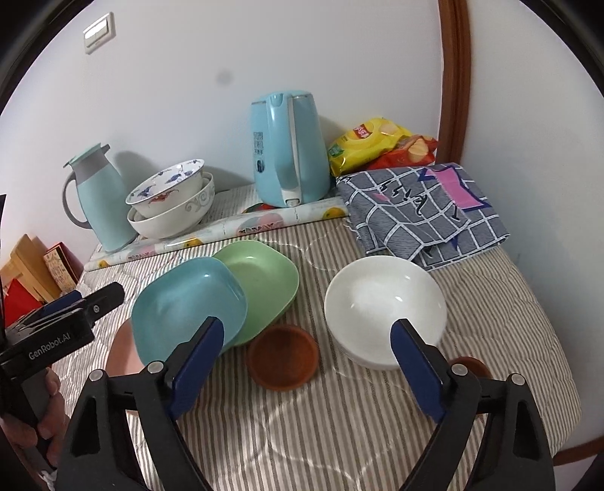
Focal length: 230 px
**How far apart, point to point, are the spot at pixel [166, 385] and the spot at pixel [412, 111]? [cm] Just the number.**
64.7

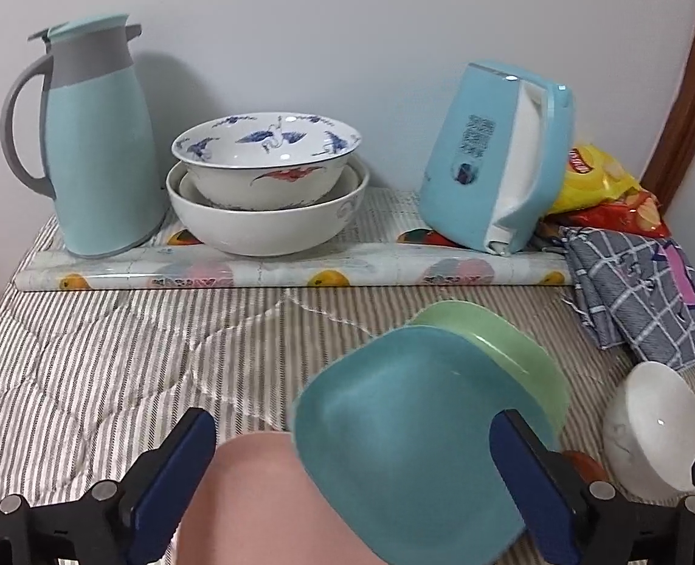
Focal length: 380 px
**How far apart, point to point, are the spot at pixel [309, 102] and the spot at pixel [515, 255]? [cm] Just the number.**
29.4

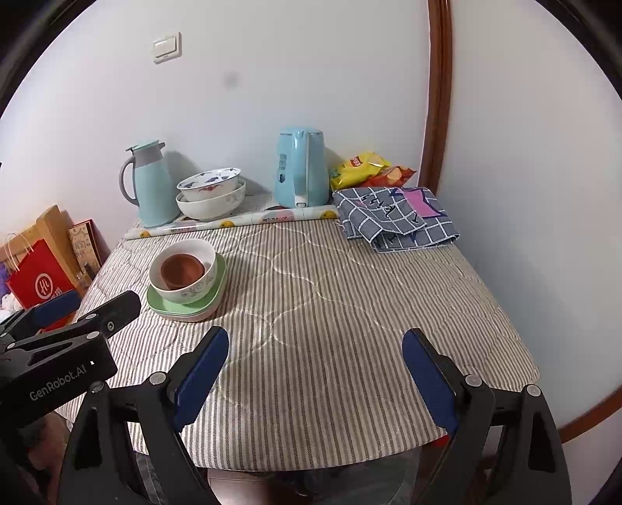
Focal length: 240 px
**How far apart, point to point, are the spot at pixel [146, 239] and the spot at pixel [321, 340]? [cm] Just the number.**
53.9

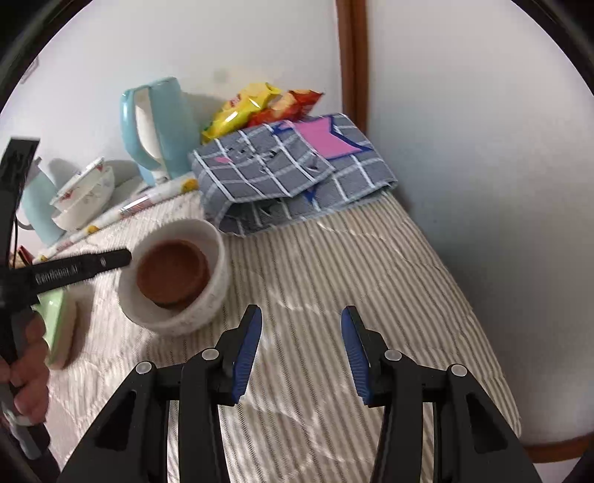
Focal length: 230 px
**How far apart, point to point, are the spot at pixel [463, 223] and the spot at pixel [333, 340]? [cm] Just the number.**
29.4

